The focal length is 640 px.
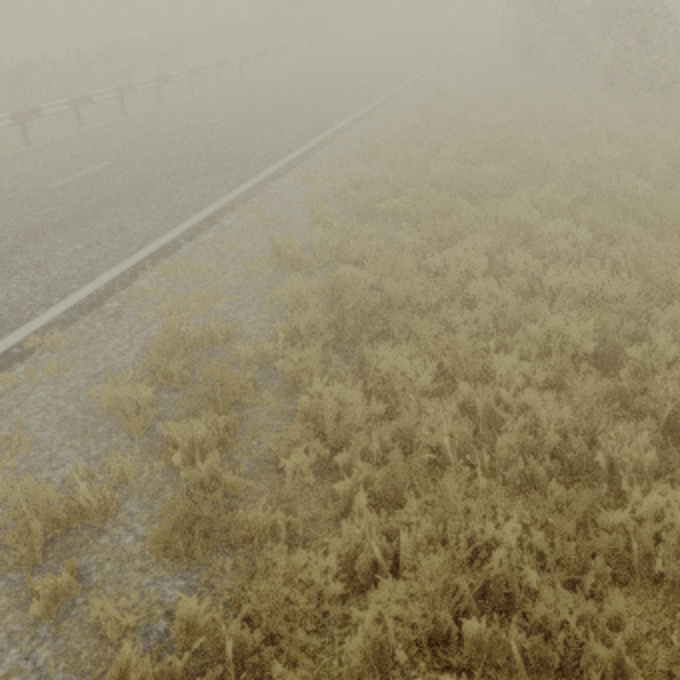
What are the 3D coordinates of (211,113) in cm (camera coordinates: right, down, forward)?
(-366, -668, 1887)

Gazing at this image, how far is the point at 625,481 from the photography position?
4.62 m

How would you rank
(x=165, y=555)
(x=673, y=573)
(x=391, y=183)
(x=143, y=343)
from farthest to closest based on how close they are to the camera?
(x=391, y=183) → (x=143, y=343) → (x=165, y=555) → (x=673, y=573)

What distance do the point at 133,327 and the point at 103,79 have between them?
21062 mm

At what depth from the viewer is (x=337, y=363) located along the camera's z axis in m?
6.64

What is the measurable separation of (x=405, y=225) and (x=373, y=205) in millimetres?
1602

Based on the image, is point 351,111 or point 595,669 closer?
point 595,669

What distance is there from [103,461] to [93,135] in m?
14.0

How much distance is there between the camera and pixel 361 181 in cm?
1175

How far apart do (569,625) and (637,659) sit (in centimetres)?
58

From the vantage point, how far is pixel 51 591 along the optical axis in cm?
454

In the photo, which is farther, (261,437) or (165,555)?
(261,437)

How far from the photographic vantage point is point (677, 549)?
406cm

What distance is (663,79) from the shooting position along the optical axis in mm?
16534

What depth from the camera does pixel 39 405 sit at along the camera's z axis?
22.1 feet

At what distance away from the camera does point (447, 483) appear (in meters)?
4.43

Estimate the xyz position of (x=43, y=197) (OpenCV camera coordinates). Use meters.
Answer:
(-5.18, -2.63, 12.23)

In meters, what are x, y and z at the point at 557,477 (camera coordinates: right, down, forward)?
(1.77, 1.10, 5.12)

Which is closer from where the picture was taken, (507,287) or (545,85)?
(507,287)

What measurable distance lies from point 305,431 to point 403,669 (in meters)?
2.05

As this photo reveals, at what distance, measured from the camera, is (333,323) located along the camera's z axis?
715 centimetres

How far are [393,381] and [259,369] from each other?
160cm

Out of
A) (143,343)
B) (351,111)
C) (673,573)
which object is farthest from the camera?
(351,111)
